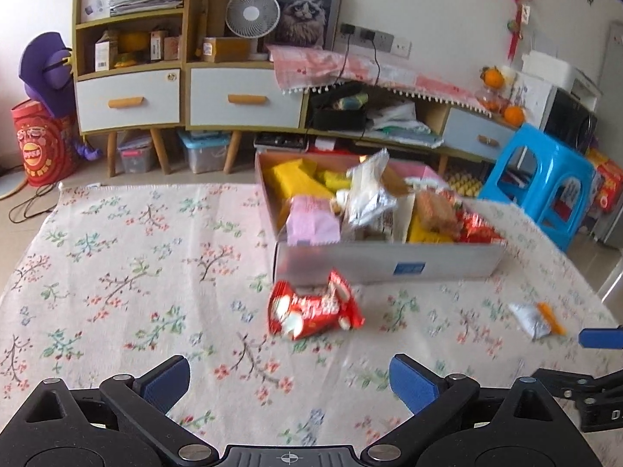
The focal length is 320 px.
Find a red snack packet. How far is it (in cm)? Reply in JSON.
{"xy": [295, 316], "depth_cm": 23.6}
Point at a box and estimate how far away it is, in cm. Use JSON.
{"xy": [221, 49], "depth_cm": 77.4}
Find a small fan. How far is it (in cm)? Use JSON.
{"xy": [252, 15], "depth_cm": 78.6}
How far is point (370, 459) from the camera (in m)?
0.059
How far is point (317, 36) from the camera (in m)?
0.969
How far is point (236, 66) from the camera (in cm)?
81.3
